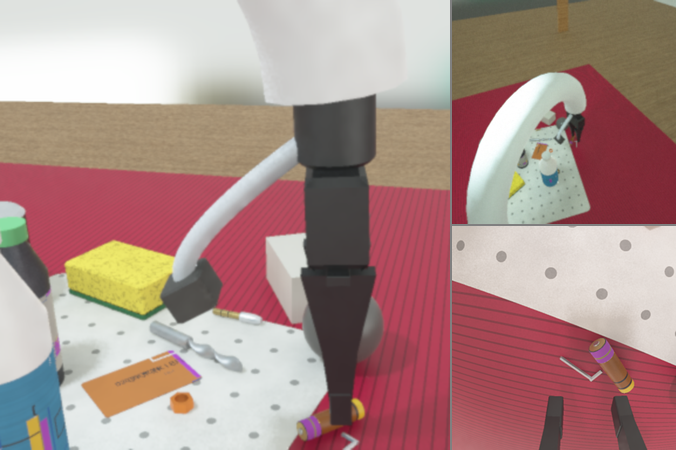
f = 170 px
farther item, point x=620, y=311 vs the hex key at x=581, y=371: the hex key at x=581, y=371
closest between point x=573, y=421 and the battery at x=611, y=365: the battery at x=611, y=365
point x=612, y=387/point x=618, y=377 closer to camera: point x=618, y=377
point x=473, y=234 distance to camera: 9 cm
